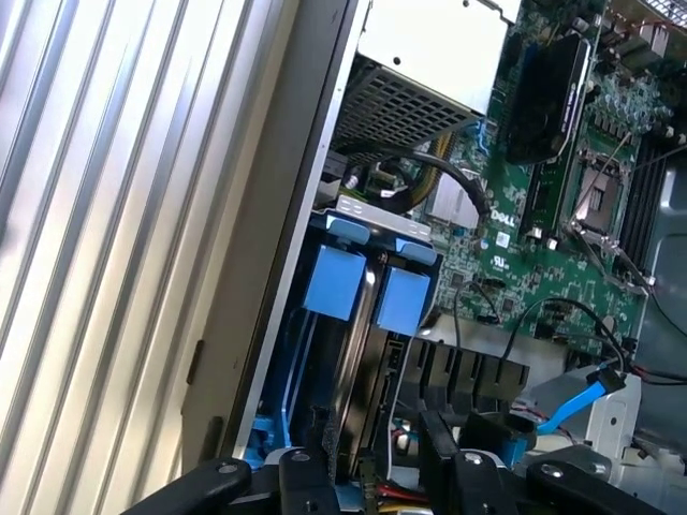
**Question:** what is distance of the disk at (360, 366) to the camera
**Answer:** ~18.0 centimetres

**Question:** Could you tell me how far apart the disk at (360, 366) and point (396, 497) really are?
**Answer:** ~5.1 centimetres

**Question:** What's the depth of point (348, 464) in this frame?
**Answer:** ~17.9 centimetres

